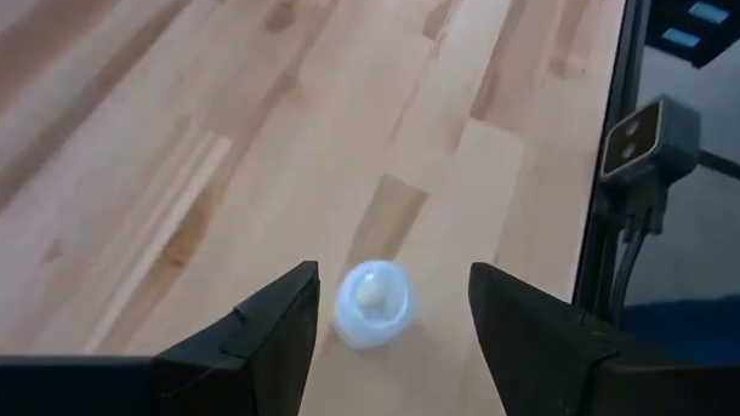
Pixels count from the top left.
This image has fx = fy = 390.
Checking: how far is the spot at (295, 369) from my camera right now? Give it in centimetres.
It's 8.1 centimetres away.
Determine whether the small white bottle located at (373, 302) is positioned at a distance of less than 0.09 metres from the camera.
No.
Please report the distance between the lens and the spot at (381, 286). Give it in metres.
It's roughly 0.160 metres from the lens.
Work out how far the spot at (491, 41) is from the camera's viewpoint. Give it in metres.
That's 0.311 metres.
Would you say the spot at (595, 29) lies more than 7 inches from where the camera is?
Yes.
